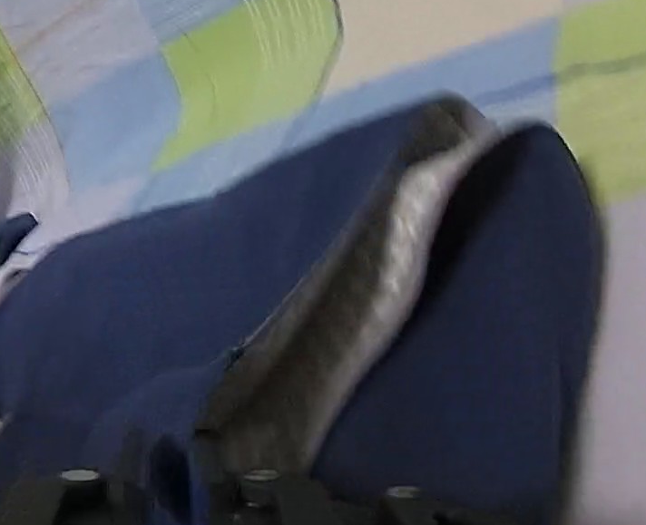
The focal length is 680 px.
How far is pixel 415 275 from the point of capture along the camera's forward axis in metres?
0.168

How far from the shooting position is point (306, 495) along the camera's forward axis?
0.093 m

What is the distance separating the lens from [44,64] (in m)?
0.524

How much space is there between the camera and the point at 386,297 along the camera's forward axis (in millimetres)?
166

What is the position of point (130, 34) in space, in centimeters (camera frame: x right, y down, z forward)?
(-14.0, -17.5, 47.9)

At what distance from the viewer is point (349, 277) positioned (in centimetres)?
16.6

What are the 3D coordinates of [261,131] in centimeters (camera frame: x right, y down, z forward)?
(-3.3, -7.5, 38.0)

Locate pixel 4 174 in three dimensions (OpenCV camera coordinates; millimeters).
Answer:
(-299, -88, 593)

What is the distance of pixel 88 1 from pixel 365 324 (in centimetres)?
42.7

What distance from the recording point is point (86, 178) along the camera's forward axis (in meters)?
0.539

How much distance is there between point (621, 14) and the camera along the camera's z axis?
237 millimetres

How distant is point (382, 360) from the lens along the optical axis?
6.55 inches

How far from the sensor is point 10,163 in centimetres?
58.8
